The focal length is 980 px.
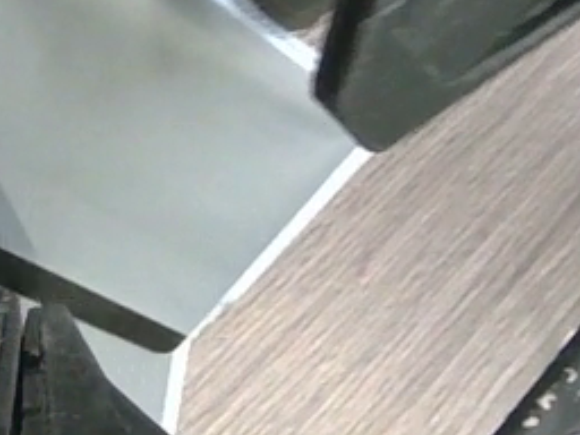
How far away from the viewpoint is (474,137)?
26.0cm

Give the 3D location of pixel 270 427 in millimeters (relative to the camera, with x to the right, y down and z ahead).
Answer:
(-5, 44, 213)

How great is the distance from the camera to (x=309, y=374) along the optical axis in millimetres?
221

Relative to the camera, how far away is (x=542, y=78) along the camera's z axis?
280mm

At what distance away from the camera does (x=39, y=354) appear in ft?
0.372

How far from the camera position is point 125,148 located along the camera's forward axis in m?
0.144

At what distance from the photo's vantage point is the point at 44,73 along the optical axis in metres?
0.132

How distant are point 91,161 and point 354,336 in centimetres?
10.3

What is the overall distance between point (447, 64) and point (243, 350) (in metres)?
0.100

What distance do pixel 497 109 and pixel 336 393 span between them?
0.086 meters

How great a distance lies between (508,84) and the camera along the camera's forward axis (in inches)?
10.57

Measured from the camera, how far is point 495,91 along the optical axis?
265 millimetres

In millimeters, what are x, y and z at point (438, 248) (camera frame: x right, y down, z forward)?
(33, 7, 252)

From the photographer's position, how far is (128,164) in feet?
0.480

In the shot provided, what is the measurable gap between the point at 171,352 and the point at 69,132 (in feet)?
0.170

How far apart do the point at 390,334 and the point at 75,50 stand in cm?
13.1

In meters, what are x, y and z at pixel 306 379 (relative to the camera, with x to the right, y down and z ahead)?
(0.002, 0.035, 0.221)
